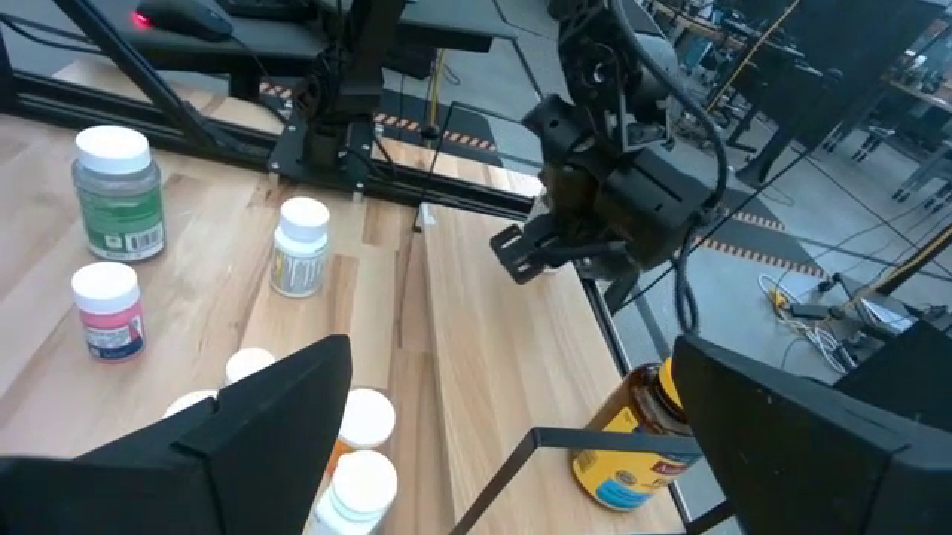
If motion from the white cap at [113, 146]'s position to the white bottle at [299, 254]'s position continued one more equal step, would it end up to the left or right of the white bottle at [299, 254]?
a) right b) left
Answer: a
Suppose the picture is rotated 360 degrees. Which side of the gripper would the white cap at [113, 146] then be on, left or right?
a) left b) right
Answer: a
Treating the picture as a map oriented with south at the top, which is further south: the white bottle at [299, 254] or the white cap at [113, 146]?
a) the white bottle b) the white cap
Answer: b
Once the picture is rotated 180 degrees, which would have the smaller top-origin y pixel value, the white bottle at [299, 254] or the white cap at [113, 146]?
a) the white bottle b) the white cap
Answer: a
